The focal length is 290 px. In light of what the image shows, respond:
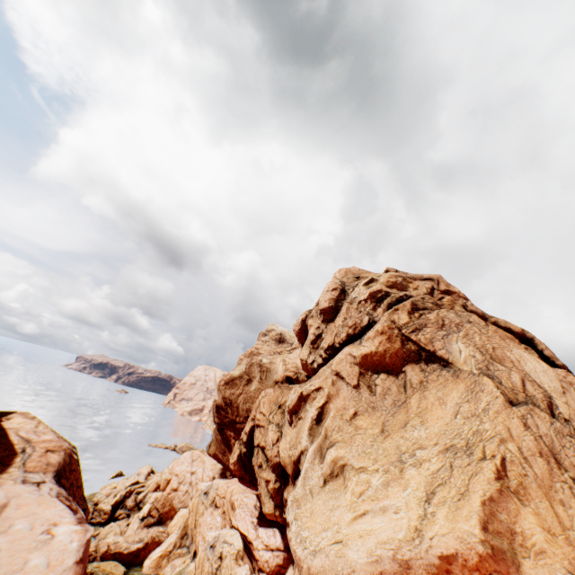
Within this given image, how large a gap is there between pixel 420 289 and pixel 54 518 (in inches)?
1185

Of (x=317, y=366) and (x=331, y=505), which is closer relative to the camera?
(x=331, y=505)

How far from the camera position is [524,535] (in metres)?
11.9

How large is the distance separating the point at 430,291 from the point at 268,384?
67.7 ft

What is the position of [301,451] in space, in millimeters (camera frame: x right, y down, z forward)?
(836, 9847, 17266)

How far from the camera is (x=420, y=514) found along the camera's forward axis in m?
12.5

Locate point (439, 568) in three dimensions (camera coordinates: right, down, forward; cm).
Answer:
(582, 1073, 1098)

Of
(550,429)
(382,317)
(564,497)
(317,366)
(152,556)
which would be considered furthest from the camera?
(152,556)

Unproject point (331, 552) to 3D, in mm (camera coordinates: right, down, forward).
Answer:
(1831, 10930, 11836)

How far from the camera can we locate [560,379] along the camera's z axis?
20.9 m

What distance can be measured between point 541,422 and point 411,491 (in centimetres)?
936

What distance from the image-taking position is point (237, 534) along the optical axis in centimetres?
2592

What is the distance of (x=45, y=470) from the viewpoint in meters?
18.5

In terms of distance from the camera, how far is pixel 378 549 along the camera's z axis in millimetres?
11641

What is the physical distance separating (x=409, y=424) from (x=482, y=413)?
4.02m

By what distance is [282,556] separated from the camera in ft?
69.2

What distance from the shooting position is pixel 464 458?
14.2 metres

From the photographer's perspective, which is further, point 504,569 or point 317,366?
point 317,366

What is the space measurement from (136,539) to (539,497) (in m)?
41.4

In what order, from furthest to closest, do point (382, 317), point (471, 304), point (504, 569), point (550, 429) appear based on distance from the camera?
point (471, 304) > point (382, 317) > point (550, 429) > point (504, 569)

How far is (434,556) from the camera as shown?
1109 centimetres

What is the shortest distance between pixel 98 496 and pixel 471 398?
48885 mm
